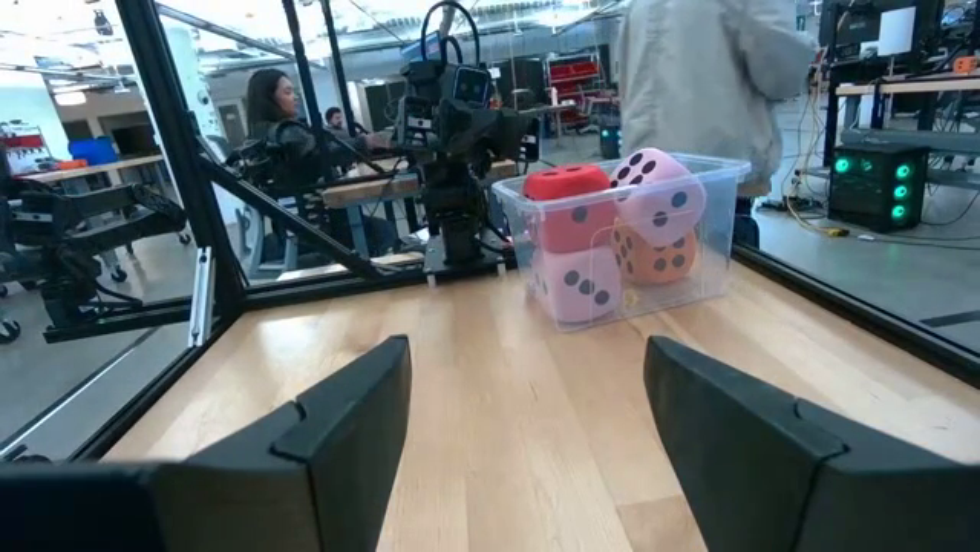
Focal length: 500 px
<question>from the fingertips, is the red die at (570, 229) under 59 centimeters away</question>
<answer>Yes.</answer>
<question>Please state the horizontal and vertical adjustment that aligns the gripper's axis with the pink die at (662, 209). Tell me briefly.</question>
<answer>You'd move 16.8 centimeters right and 6.2 centimeters down.</answer>
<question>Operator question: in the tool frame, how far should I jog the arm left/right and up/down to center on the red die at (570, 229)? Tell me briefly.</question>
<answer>The gripper should go 7.3 centimeters right and 8.0 centimeters down.</answer>
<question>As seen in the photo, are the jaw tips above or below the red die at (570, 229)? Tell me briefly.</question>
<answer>The jaw tips appear below the red die at (570, 229) in the photo.</answer>
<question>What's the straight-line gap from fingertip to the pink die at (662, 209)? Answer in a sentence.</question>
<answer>From the fingertips, the distance to the pink die at (662, 209) comes to 44.1 centimeters.</answer>
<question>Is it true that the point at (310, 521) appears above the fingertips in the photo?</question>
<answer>No.</answer>
